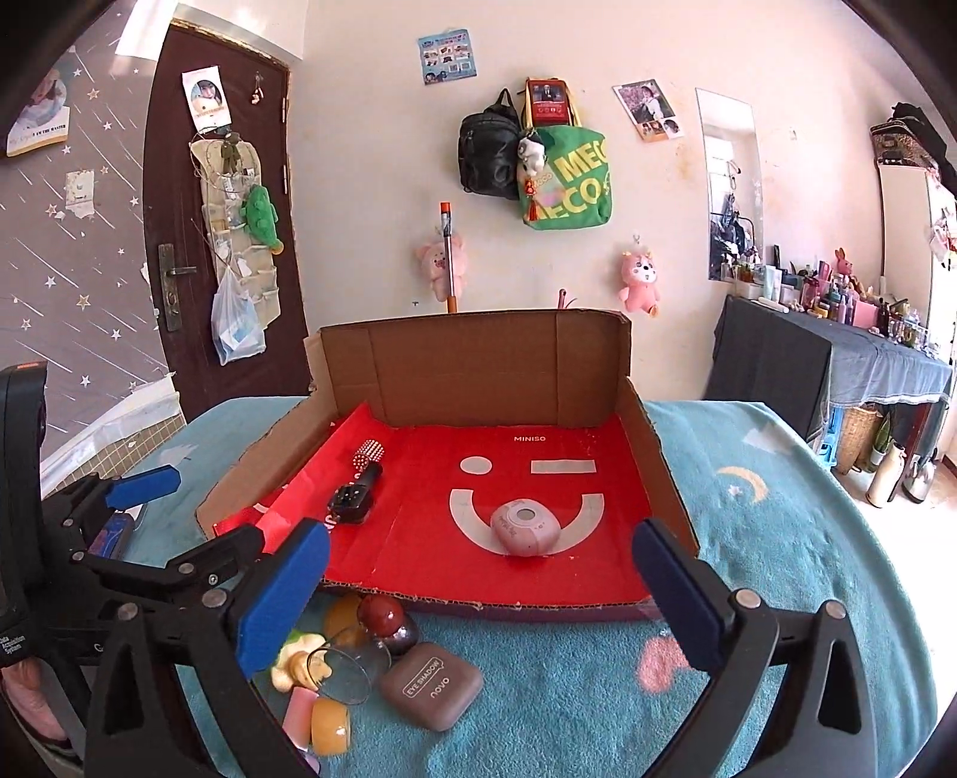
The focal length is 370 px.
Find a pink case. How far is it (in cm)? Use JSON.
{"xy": [526, 526], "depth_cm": 25.2}
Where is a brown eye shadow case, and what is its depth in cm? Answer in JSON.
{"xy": [430, 682], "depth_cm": 16.0}
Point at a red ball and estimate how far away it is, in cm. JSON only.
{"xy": [381, 613], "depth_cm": 17.2}
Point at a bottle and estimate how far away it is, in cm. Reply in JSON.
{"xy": [356, 499], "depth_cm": 29.8}
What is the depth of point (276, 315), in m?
1.238
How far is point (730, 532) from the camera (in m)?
0.247
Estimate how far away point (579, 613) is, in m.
0.181
